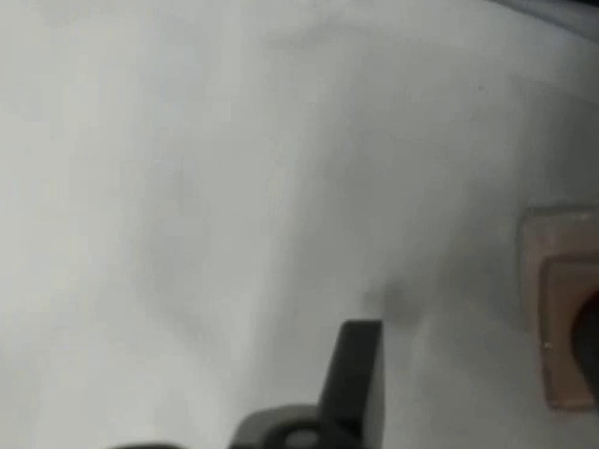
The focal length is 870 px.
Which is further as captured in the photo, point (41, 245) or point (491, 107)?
point (41, 245)

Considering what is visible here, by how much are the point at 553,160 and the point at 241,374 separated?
8.0cm

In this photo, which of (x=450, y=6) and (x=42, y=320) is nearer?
(x=450, y=6)

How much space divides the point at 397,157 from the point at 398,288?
0.03 metres

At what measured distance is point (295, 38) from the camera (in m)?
0.18

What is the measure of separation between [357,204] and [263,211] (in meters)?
0.02

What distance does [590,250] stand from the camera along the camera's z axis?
147mm

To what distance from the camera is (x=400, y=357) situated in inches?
7.28

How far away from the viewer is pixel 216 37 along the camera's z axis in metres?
0.18

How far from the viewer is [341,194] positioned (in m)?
0.18

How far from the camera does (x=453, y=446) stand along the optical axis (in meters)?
0.19

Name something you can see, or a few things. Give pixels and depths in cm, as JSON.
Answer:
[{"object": "upright peach nail polish", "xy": [562, 334], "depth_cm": 14.0}]

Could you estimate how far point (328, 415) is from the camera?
0.412 feet

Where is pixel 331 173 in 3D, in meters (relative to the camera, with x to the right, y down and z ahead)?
(0.007, -0.010, 0.180)

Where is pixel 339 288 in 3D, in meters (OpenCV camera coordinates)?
(0.009, 0.013, 0.184)

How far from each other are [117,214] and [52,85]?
2.9 centimetres

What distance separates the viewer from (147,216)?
18.9cm
